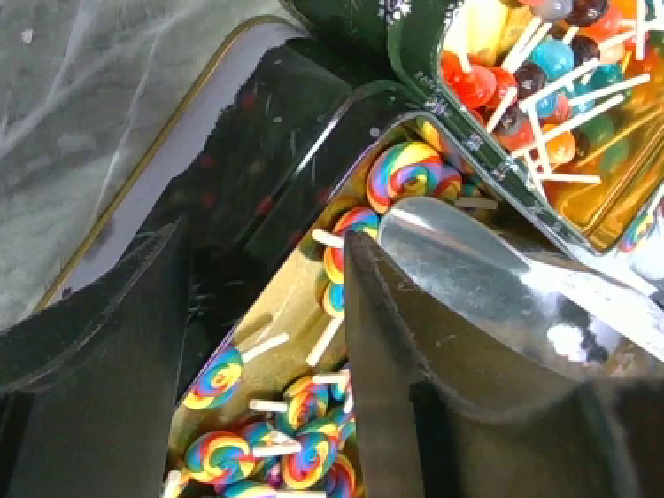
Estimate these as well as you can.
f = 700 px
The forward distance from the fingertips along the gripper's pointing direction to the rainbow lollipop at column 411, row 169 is 2.2 in.
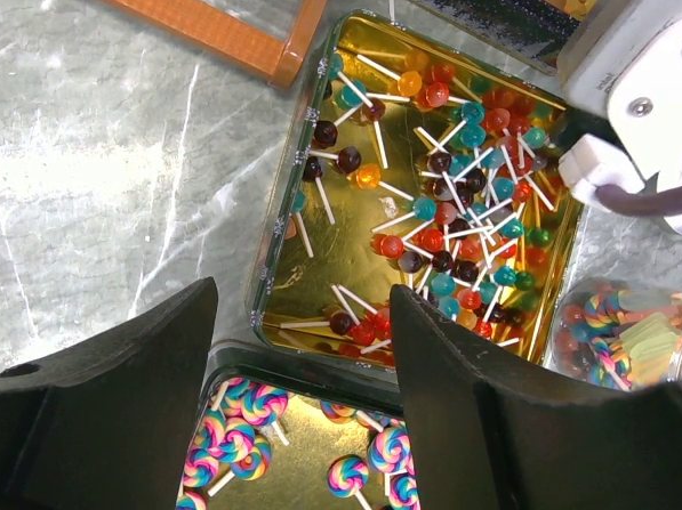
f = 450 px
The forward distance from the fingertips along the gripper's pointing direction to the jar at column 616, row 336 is 2.1 in.
